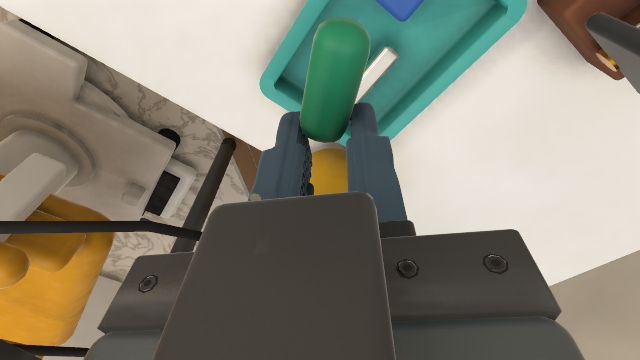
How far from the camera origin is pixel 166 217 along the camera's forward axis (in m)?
1.836

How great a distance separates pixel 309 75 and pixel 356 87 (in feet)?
0.062

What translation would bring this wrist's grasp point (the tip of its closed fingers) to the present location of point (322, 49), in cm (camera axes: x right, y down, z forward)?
(-0.4, -2.3, -4.4)

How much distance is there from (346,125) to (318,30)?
40 millimetres

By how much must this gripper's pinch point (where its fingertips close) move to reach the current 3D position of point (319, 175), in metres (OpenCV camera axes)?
(-0.006, 0.019, 0.186)

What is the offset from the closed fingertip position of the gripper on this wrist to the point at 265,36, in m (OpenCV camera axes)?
(-0.057, -0.112, 0.141)

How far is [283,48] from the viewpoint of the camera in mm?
275

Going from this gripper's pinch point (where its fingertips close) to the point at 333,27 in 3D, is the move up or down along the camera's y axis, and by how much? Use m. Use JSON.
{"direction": "up", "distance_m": 0.029}

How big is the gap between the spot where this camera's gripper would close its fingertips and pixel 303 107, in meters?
0.028

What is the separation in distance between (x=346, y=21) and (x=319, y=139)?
0.048 m

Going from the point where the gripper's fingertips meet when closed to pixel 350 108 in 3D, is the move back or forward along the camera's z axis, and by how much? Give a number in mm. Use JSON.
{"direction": "back", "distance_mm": 27}

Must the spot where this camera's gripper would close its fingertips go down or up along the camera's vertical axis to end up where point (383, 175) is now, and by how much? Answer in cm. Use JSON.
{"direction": "down", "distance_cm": 2.3}

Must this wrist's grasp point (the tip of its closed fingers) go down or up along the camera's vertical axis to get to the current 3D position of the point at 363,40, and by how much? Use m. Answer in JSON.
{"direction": "up", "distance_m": 0.026}

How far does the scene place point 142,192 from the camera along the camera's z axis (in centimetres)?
158.9

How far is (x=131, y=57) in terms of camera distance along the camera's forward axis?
0.317m

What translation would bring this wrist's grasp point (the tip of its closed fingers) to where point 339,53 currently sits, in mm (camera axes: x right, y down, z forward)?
(2, -21, -45)

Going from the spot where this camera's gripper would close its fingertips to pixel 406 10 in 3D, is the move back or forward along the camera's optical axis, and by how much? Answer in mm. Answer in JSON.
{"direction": "forward", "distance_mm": 87}

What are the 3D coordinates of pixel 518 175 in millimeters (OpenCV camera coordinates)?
(252, -6, 398)

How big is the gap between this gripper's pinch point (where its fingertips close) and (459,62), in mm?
186

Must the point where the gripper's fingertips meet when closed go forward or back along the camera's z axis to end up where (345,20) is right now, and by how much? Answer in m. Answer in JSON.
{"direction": "back", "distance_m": 0.044}
